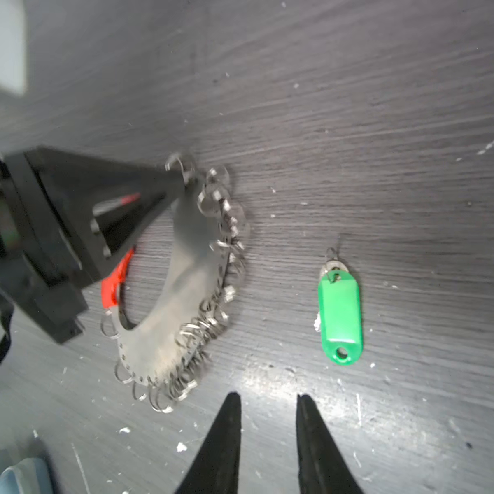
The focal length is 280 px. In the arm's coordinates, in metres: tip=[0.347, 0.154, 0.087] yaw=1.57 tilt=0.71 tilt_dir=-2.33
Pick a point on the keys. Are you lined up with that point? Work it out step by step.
Keys: at (339, 312)
Where the gripper would land, going straight down: (332, 346)
Offset right in the image ≈ 0.004 m
Offset up in the image ≈ 0.019 m
Image right, in the arm's axes = (cos(yaw), sin(yaw)) = (cos(1.57), sin(1.57)) = (0.001, 1.000)
Image up, in the arm's axes = (-sin(yaw), cos(yaw)) = (-1.000, 0.001)
Move = offset right × image right + offset up × image up = 0.004 × (0.001, 1.000) + 0.019 × (-1.000, 0.001) = (-0.019, 0.004) m
New position = tip + move = (0.347, 0.154) + (-0.019, 0.004) = (0.328, 0.158) m
Distance to move = √((-0.019)² + 0.004²) = 0.019 m
Lined up (within 0.02 m)? 0.019 < 0.02, so yes
